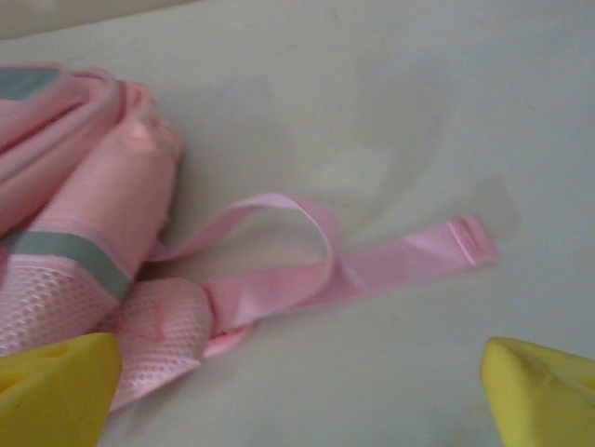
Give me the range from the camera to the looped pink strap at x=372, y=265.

~17.8 centimetres

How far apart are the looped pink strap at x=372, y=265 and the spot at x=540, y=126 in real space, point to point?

~13.1 centimetres

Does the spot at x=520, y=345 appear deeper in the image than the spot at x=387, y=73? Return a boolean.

false

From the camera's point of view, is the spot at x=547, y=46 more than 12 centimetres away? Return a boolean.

true

